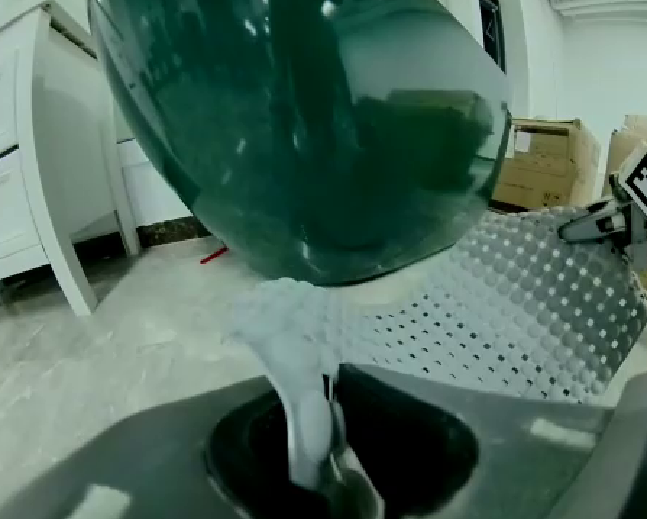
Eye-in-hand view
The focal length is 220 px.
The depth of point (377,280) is 0.490 metres.
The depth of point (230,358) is 0.308 metres.
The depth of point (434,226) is 0.472 metres.
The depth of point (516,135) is 0.804 metres.
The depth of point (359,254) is 0.426 metres.
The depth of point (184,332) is 0.358 metres.
